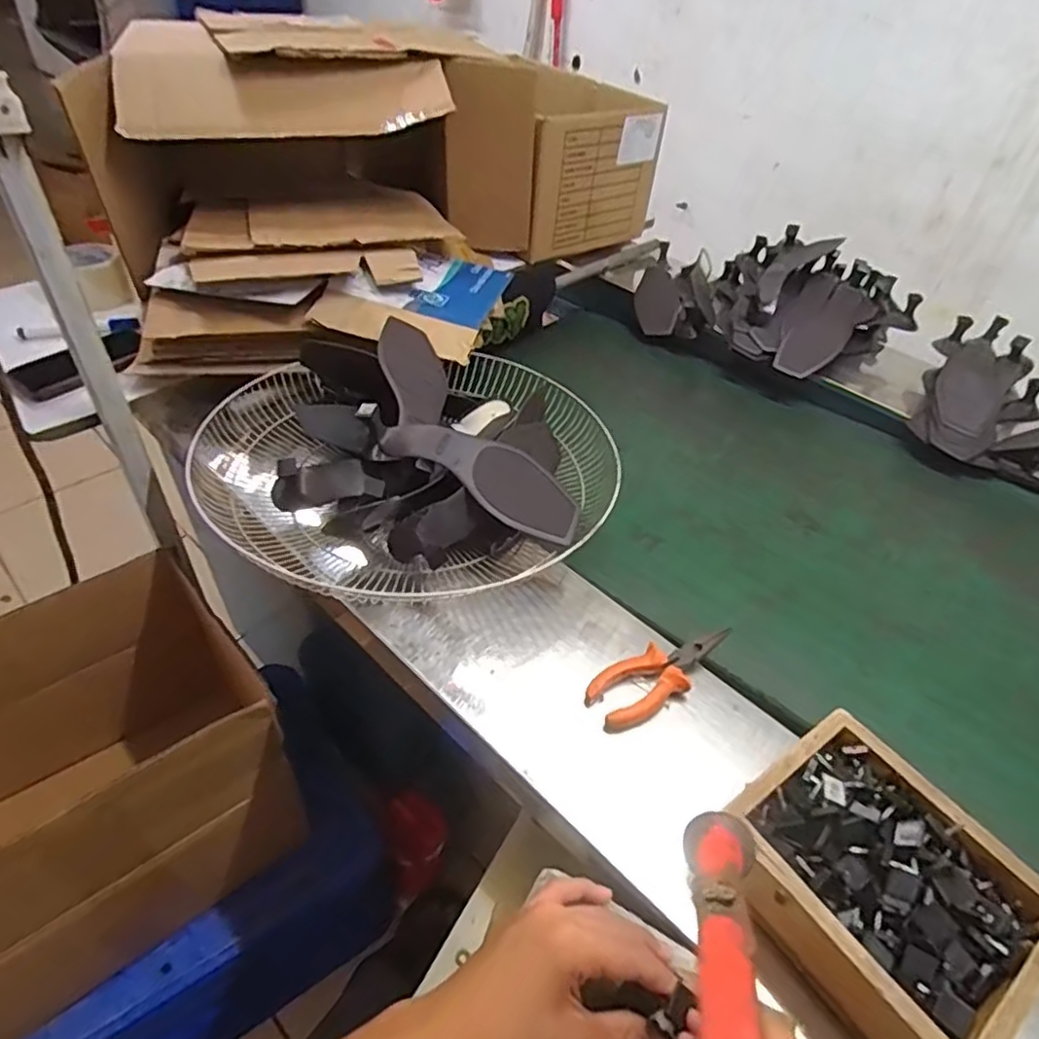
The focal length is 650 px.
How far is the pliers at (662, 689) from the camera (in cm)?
58.3
